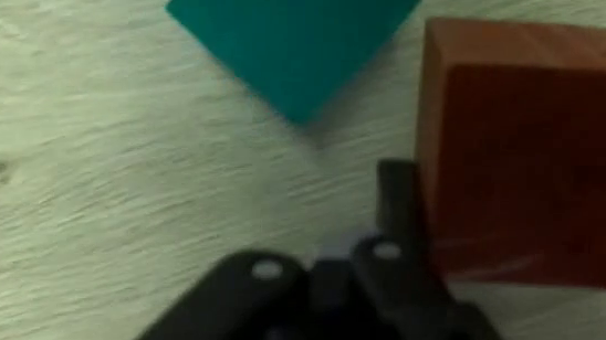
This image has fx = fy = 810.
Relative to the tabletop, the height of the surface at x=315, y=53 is 5 cm.
